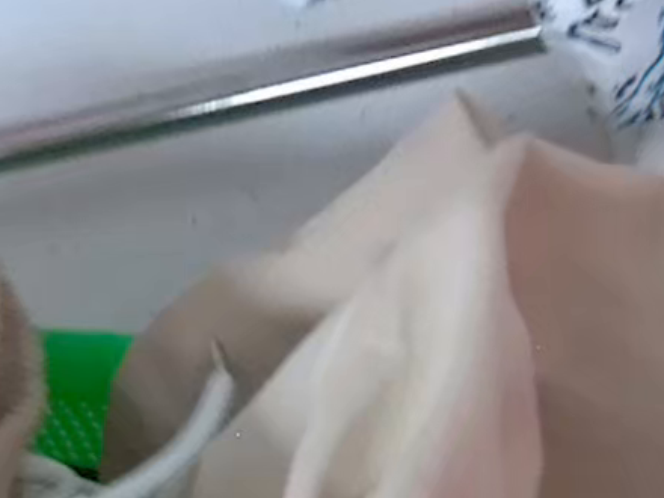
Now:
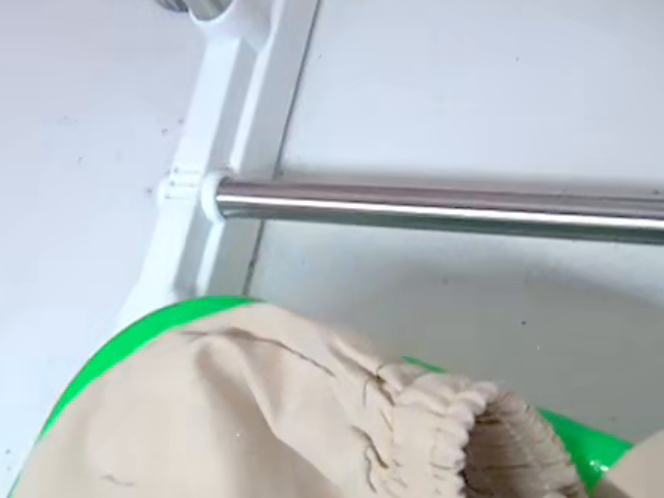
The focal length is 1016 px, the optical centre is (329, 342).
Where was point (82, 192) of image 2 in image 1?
out of view
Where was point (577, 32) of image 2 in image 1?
out of view
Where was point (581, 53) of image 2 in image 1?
out of view
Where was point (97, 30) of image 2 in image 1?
out of view
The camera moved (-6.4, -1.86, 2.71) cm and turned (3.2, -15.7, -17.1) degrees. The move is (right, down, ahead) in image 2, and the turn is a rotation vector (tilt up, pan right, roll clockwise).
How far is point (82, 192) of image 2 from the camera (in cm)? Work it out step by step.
In image 1: out of view, so can't triangulate
Depth by eye ~ 53.1 cm
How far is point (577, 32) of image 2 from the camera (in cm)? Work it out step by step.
In image 1: out of view, so can't triangulate
Depth by eye ~ 43.7 cm
